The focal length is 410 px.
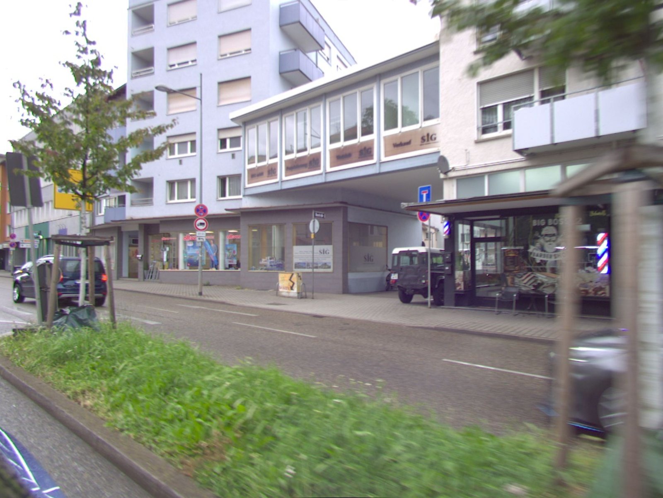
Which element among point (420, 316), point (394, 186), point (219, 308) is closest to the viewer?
point (420, 316)

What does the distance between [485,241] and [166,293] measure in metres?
15.6

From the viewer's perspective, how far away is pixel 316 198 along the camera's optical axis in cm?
2028

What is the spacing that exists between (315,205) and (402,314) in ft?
27.7

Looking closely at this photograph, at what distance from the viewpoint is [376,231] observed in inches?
1037

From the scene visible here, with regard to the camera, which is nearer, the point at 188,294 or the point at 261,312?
the point at 261,312

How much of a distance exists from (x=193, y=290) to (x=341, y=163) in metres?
11.1

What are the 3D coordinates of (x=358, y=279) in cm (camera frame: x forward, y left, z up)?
(2045, -133, -148)

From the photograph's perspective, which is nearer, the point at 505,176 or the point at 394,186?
the point at 505,176

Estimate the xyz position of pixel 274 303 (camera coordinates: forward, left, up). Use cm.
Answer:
(1650, 227, -210)

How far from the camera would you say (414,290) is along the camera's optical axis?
1452 centimetres

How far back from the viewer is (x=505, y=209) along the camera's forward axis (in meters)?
12.4

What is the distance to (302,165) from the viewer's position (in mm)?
19238

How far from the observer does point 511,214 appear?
40.2 ft

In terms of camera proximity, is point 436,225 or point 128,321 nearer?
point 128,321

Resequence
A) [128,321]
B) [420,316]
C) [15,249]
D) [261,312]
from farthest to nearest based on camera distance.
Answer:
1. [15,249]
2. [261,312]
3. [420,316]
4. [128,321]

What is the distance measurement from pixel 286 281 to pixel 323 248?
2945 mm

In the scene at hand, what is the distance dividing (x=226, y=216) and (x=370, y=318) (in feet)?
47.0

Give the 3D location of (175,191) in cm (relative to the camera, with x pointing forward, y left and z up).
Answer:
(2631, 977, 354)

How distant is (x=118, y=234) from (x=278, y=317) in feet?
76.4

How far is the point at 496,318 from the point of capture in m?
11.3

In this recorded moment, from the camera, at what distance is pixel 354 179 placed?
17261 millimetres

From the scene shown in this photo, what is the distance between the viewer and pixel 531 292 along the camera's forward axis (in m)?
11.9
